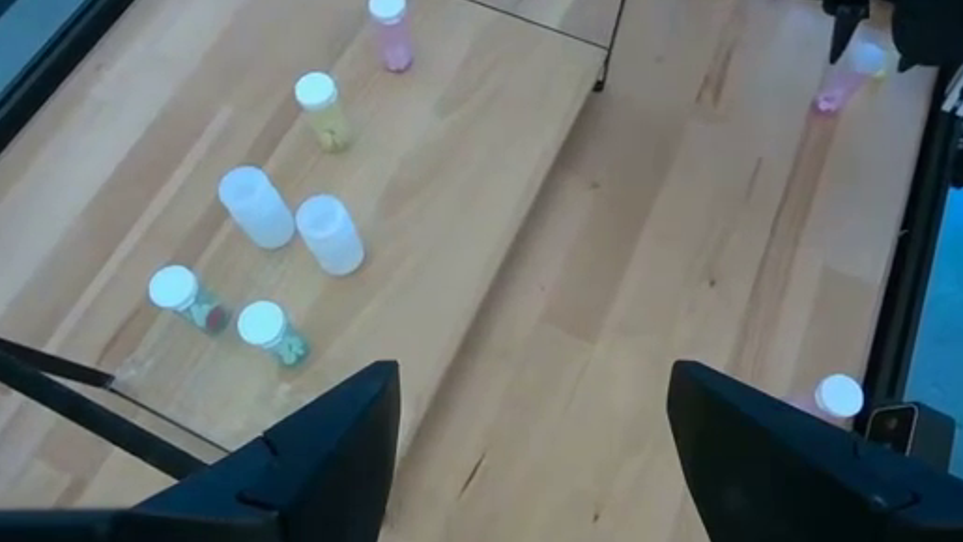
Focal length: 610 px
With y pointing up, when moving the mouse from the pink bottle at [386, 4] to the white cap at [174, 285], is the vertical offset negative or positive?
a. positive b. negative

b

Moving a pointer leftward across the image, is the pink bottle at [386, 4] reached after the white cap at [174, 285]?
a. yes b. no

b

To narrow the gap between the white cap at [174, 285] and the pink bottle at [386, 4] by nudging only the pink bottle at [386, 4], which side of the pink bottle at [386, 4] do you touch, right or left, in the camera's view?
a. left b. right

b

